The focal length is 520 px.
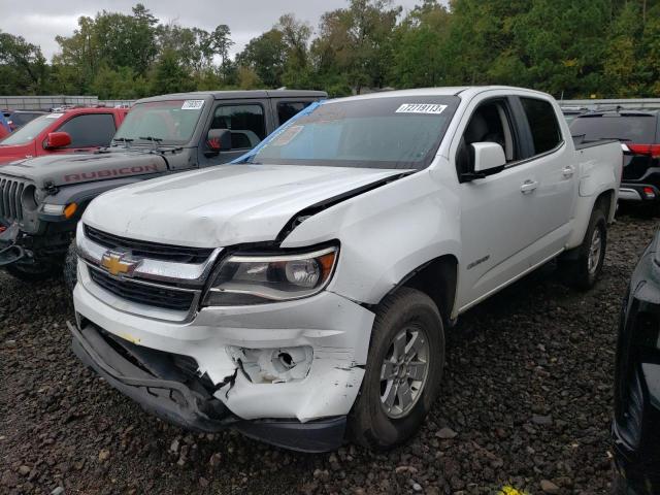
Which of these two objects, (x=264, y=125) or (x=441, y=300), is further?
(x=264, y=125)

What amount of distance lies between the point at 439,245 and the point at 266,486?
1.41 metres

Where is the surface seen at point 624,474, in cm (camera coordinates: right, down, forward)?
(95, 73, 167)

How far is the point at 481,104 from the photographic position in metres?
3.38

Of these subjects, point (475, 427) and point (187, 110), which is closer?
point (475, 427)

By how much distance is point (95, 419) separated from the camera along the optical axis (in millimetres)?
3008

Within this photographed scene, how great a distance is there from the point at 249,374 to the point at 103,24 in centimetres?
8561

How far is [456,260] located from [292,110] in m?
3.98

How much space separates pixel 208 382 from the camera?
212cm

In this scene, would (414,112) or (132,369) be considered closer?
(132,369)

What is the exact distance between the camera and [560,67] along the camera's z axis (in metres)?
34.2

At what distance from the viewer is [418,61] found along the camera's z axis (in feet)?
151

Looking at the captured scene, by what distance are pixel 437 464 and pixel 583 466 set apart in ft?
2.25

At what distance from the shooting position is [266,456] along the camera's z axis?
2.61 metres

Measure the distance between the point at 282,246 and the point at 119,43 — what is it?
278 feet

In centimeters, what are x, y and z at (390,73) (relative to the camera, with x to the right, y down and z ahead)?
(689, -1985, 5934)

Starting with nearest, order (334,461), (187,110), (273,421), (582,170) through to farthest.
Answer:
1. (273,421)
2. (334,461)
3. (582,170)
4. (187,110)

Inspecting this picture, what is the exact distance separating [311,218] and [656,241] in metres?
1.30

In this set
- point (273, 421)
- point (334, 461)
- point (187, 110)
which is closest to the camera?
point (273, 421)

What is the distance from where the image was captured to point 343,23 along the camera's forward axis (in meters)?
65.0

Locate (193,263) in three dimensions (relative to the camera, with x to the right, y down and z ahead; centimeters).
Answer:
(-57, 7, 216)

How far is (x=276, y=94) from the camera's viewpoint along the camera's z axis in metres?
6.07

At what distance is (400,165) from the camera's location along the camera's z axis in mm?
2928
